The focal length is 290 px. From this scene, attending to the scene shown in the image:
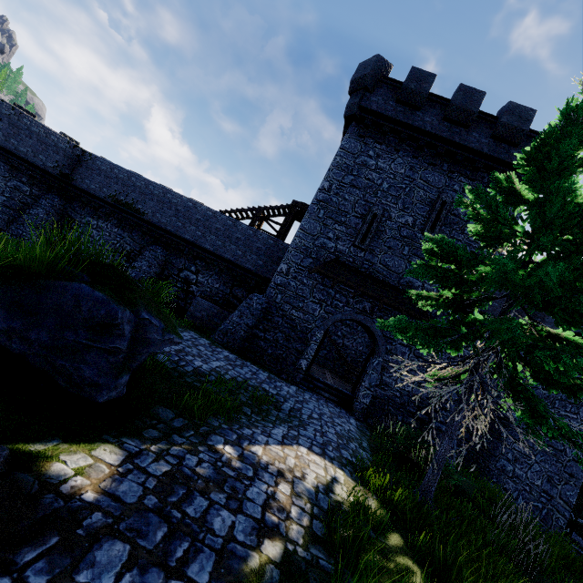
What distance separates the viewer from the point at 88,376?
12.8 ft

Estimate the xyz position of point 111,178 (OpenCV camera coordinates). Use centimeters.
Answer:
(-1227, -773, 1988)

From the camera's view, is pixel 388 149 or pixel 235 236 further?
pixel 235 236

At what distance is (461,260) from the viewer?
23.0 feet

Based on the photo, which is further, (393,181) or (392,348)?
(393,181)

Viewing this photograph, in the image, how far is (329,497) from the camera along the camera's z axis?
5.02 metres

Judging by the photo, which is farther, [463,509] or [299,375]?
[299,375]

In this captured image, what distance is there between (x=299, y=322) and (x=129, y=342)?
33.4ft

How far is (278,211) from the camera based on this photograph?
68.2 feet

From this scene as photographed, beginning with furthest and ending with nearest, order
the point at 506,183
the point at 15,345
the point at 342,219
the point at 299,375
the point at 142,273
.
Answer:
1. the point at 142,273
2. the point at 342,219
3. the point at 299,375
4. the point at 506,183
5. the point at 15,345

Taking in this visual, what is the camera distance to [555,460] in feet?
38.8

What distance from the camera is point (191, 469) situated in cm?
390

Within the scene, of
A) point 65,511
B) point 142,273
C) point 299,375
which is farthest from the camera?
point 142,273

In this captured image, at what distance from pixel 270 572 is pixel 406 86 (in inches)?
738

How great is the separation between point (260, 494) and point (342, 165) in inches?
599

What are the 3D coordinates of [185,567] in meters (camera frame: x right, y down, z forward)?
(-0.93, 2.43, 2.56)

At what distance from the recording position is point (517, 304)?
5801 mm

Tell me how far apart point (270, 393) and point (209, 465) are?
20.1 feet

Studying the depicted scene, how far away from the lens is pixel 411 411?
13555 mm

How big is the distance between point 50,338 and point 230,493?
10.1 ft

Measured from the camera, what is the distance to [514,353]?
6055 millimetres

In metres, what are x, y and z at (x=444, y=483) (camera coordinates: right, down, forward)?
(4.55, 5.68, 8.64)

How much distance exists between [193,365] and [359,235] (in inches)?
400
